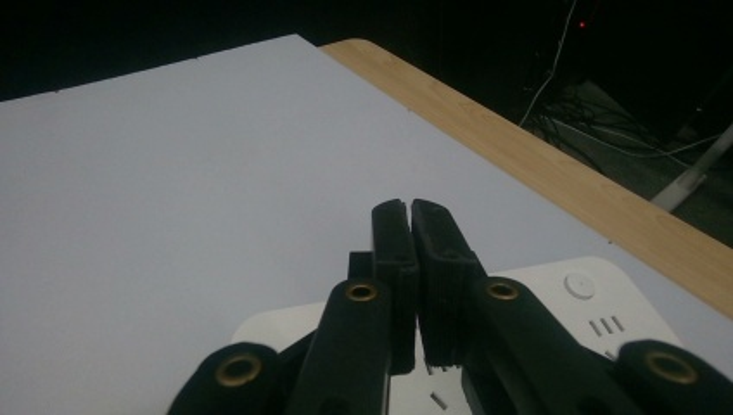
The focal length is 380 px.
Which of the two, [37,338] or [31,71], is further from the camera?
[31,71]

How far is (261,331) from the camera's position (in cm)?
16.3

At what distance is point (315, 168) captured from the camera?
0.952 feet

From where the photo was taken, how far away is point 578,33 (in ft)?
5.078

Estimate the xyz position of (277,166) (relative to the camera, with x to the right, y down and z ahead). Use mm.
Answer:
(-68, -31, 288)

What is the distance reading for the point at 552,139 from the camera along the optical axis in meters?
1.521

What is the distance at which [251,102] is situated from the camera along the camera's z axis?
0.347m

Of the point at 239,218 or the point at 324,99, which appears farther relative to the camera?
the point at 324,99

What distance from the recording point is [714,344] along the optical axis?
0.691ft

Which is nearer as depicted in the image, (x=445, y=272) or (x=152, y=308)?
(x=445, y=272)

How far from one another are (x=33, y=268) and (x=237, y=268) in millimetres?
113

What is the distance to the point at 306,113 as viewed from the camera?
0.342 meters

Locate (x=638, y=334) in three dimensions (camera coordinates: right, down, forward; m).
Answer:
(0.128, 0.060, 0.174)

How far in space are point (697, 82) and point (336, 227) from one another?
1605 mm

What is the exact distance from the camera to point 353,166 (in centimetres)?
29.5

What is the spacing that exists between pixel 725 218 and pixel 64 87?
1804 mm

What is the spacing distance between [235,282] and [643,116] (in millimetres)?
1735
